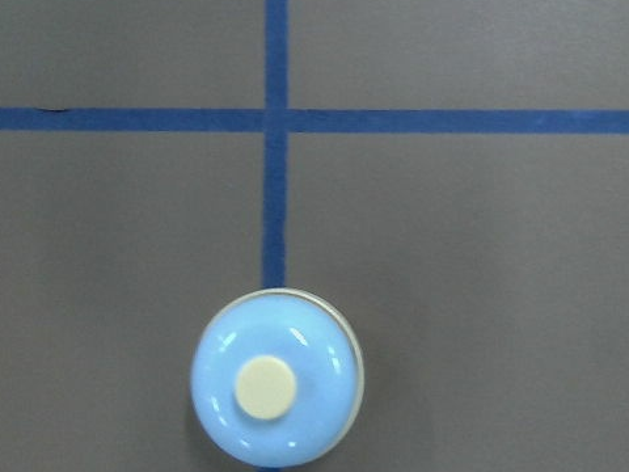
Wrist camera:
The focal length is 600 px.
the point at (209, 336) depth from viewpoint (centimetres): 21.5
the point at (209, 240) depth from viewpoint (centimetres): 24.6
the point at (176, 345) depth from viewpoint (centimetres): 24.3
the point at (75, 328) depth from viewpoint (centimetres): 24.7
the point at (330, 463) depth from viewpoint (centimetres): 23.4
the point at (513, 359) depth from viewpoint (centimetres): 23.1
